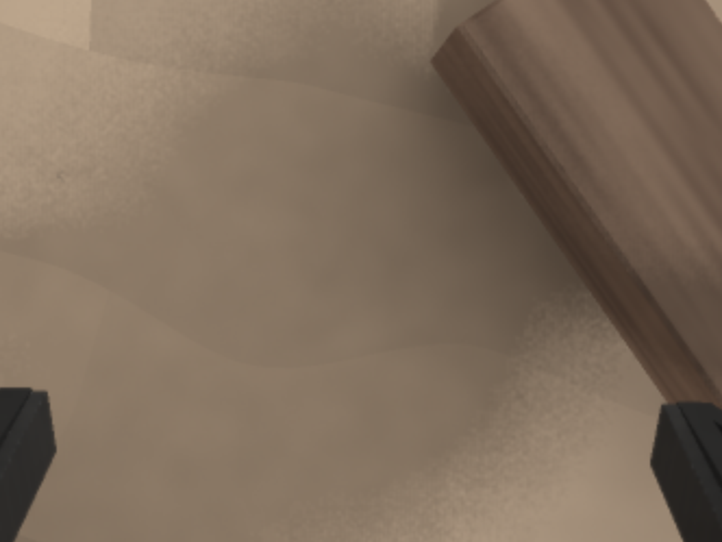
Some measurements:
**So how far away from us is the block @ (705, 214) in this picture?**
0.135 metres.

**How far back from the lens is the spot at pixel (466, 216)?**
About 0.156 metres.

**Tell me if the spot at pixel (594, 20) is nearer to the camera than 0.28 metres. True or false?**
True.

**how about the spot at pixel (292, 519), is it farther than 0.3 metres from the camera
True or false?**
False.

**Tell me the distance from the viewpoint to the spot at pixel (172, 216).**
Somewhere near 0.151 metres.

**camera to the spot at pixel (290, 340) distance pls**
0.153 metres.

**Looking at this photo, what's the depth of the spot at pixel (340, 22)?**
About 0.154 metres.

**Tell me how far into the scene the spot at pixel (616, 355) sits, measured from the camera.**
The depth is 0.159 metres.

